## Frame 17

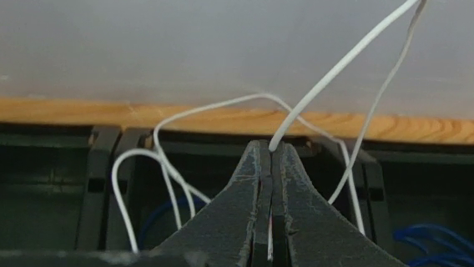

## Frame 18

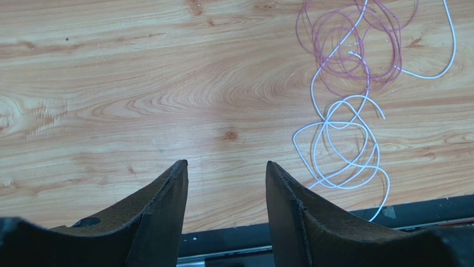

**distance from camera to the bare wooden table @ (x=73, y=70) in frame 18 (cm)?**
34.6 centimeters.

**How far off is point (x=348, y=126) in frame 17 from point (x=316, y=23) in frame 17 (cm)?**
10.9 centimeters.

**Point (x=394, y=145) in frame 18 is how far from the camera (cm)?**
37.3 centimeters.

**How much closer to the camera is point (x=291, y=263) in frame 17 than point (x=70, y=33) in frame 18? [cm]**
27.1 centimeters.

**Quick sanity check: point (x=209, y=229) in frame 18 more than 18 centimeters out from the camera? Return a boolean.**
True

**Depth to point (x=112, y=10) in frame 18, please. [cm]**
34.7 centimeters.

